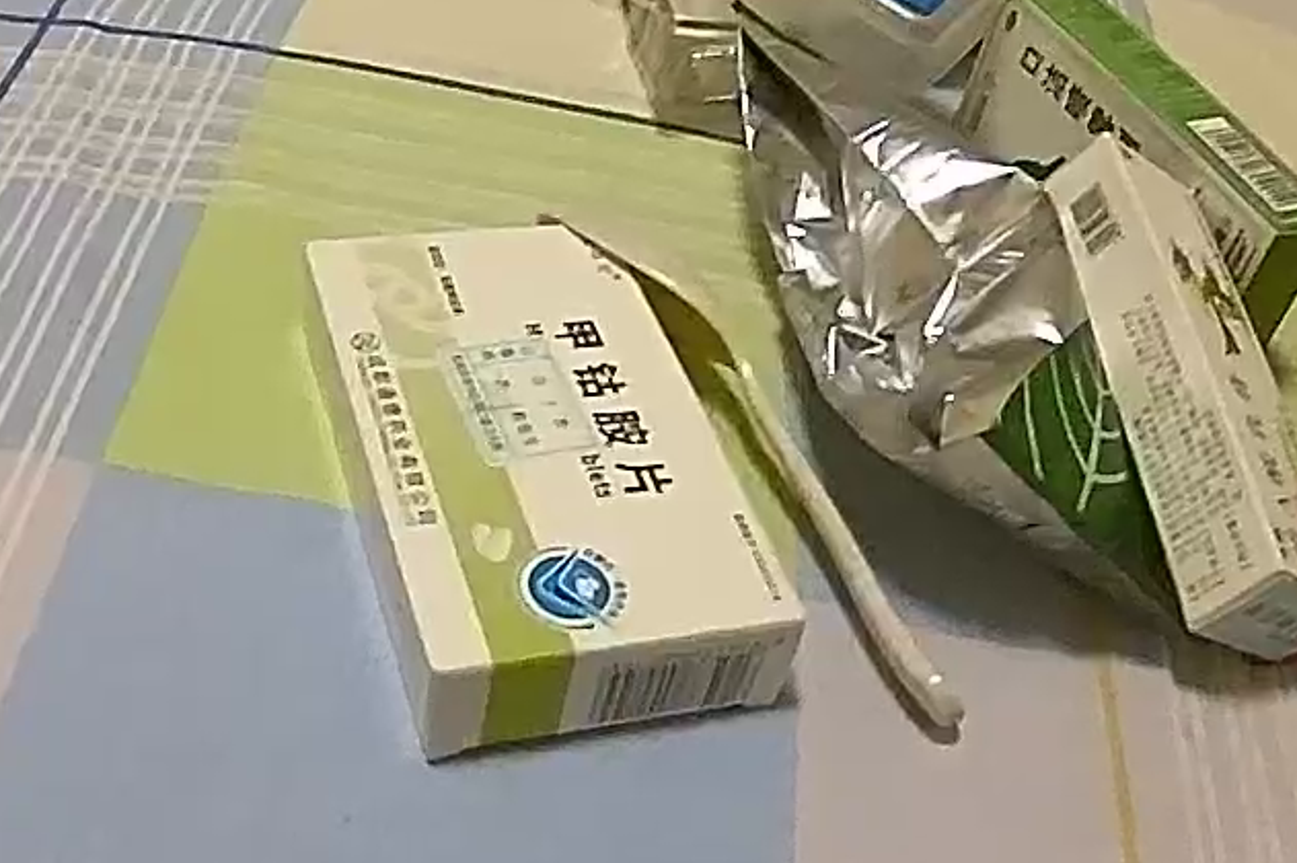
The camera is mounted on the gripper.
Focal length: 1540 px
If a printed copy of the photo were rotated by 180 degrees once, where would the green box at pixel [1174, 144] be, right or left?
left

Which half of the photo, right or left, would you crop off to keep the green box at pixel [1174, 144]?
left

